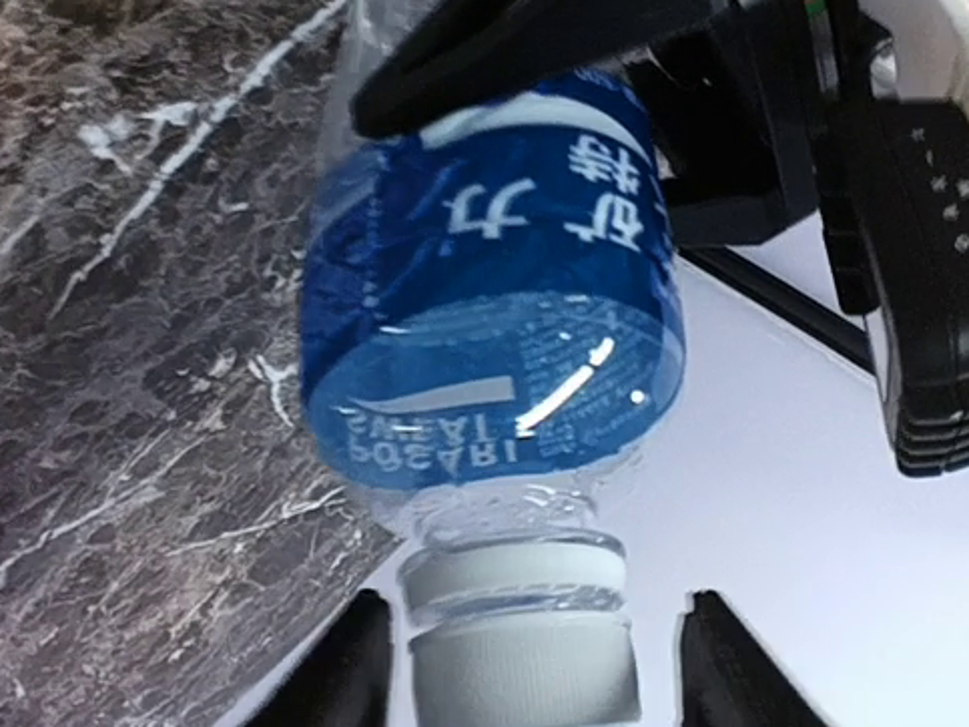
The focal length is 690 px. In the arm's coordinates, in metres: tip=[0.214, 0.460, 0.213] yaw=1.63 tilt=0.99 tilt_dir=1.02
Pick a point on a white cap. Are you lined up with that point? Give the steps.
White cap: pixel (518, 673)
Going straight down, the gripper lands at: (32, 119)
Offset right in the picture ≈ -0.008 m (measured parallel to the ground, though from here the point appears right of the landing spot)
Offset up in the picture ≈ 0.023 m (measured parallel to the ground, though from here the point appears below the landing spot)
Picture right, in the arm's axes = (cos(yaw), sin(yaw)) = (cos(1.63), sin(1.63)) = (-0.059, 0.998)
Picture up, in the arm's axes = (-sin(yaw), cos(yaw)) = (-0.998, -0.059)
Move = offset right × picture right + offset up × picture up = -0.008 × (-0.059, 0.998) + 0.023 × (-0.998, -0.059) = (-0.022, -0.009) m
Goal = tip + move = (0.214, 0.460) + (-0.022, -0.009) = (0.192, 0.451) m
Distance to move = √((-0.022)² + (-0.009)²) = 0.024 m
Lined up (within 0.02 m)? 0.024 ≥ 0.02, so no
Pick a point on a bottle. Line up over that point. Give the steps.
Bottle: pixel (496, 338)
Going straight down, the gripper lands at: (32, 119)
Offset right in the picture ≈ 0.024 m
Offset up in the picture ≈ 0.028 m (measured parallel to the ground, though from here the point appears below the landing spot)
Picture right, in the arm's axes = (cos(yaw), sin(yaw)) = (cos(1.63), sin(1.63)) = (-0.059, 0.998)
Picture up, in the arm's axes = (-sin(yaw), cos(yaw)) = (-0.998, -0.059)
Move = offset right × picture right + offset up × picture up = 0.024 × (-0.059, 0.998) + 0.028 × (-0.998, -0.059) = (-0.029, 0.022) m
Goal = tip + move = (0.214, 0.460) + (-0.029, 0.022) = (0.185, 0.482) m
Distance to move = √((-0.029)² + 0.022²) = 0.036 m
Lined up to begin with (within 0.02 m)? 0.036 ≥ 0.02, so no
